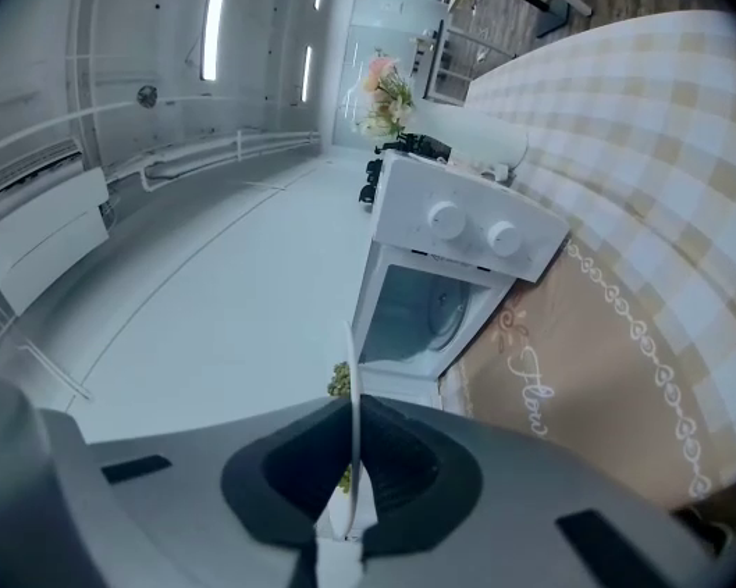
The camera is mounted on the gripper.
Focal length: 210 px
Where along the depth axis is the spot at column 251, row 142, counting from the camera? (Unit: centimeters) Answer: 213.7cm
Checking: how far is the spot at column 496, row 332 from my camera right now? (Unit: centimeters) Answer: 34.5cm
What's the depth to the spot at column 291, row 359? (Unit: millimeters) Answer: 806mm
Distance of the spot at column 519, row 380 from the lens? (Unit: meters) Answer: 0.263m
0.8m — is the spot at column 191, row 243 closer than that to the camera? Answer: No
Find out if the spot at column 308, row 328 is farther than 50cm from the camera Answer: Yes
